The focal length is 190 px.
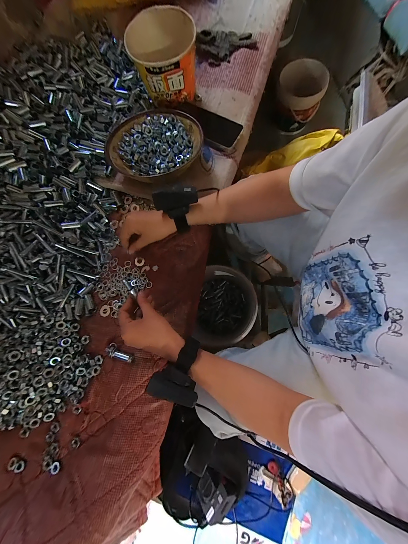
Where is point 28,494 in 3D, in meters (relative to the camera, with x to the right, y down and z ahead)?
(-0.294, 0.373, 0.323)

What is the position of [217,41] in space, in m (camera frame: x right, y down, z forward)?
(0.035, -0.602, 0.501)

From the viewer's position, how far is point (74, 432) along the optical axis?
1.126 feet

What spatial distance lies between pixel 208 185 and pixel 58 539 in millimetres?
647

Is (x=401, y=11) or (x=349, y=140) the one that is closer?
(x=349, y=140)

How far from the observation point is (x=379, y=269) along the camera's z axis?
0.21 meters

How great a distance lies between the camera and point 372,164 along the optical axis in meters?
0.19

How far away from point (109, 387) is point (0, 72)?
0.73m

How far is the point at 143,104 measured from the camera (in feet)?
1.55

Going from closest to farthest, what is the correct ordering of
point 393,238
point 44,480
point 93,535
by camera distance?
point 393,238 → point 93,535 → point 44,480

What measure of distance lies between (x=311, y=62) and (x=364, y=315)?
3.754 ft

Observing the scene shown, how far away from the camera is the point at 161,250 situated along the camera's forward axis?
1.326 feet

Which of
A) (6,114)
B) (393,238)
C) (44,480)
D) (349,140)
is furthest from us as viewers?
(6,114)

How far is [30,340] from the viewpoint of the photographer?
359 millimetres

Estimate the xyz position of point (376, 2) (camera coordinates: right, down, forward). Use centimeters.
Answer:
(62.4, -97.5, 69.5)

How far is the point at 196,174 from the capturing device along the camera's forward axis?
419 millimetres

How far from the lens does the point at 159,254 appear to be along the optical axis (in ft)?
1.32

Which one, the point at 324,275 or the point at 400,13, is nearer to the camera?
the point at 324,275

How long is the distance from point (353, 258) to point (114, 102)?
0.62 m

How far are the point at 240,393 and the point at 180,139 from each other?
0.48 meters

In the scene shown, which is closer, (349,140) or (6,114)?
(349,140)

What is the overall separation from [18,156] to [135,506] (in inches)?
28.36

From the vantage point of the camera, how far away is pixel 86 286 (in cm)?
39.4
